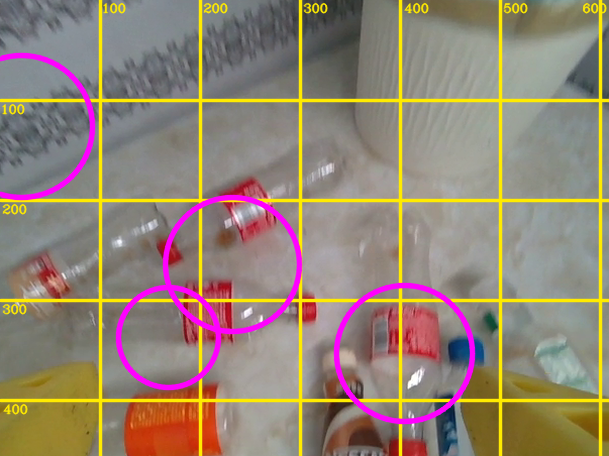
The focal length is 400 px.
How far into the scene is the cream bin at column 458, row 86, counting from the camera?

37.9 cm

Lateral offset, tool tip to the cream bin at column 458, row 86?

right: 16.8 cm

